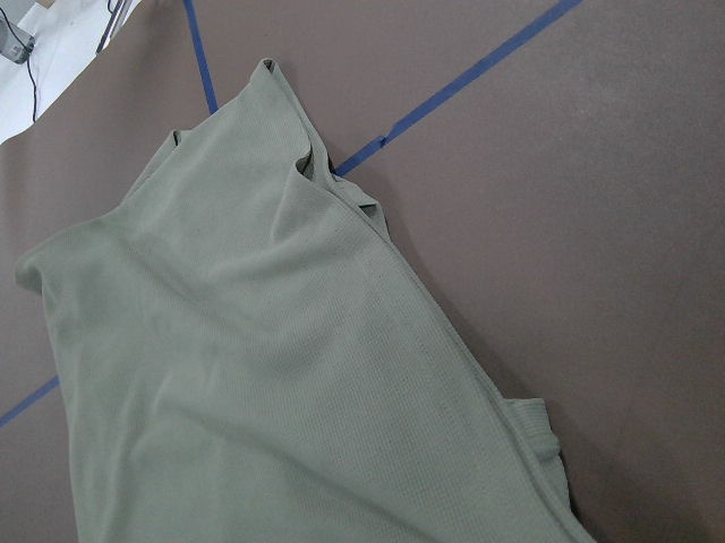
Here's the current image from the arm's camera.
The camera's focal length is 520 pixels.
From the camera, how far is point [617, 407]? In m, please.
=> 0.228 m
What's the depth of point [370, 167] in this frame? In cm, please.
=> 34.7 cm
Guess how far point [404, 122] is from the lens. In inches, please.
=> 13.5 in
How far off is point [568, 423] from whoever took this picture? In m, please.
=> 0.237 m
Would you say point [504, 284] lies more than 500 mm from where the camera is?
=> nope
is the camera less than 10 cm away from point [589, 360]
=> nope
